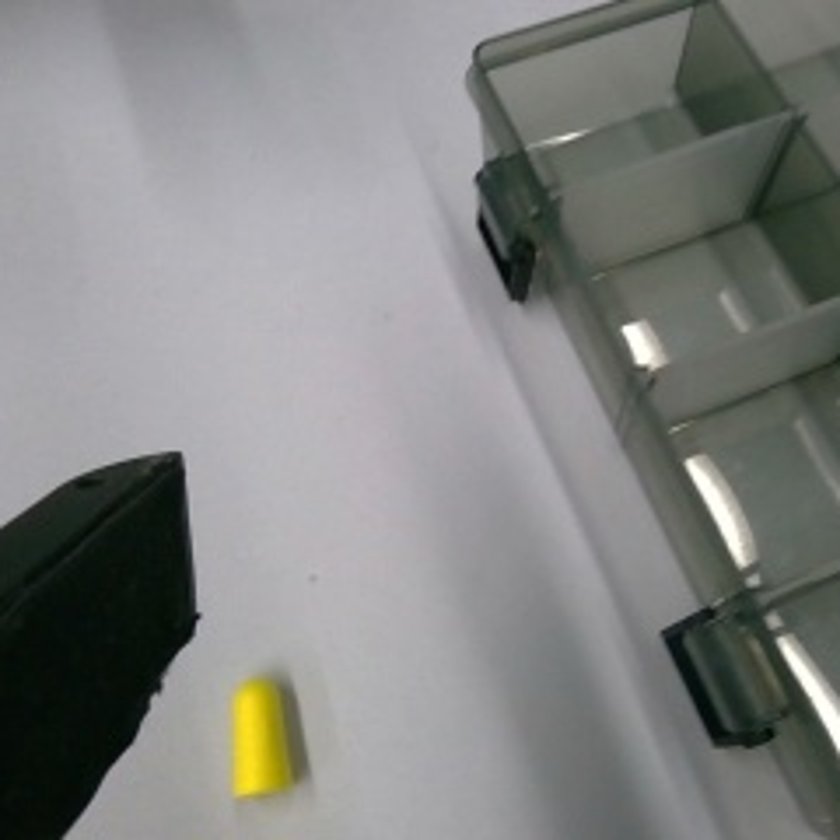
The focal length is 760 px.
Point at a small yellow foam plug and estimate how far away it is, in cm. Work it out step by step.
Pixel: (260, 747)
Opposite edges: (259, 680), (264, 792)
Span in the image = √((264 - 259)² + (792 - 680)²) = 112 px
Actual span ≈ 2.3 cm
Depth = focal length · actual span / span in the image = 760 · 2.3 / 112 = 15.6 cm
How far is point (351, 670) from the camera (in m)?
0.179
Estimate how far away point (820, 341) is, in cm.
17.7
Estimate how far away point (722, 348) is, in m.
0.158
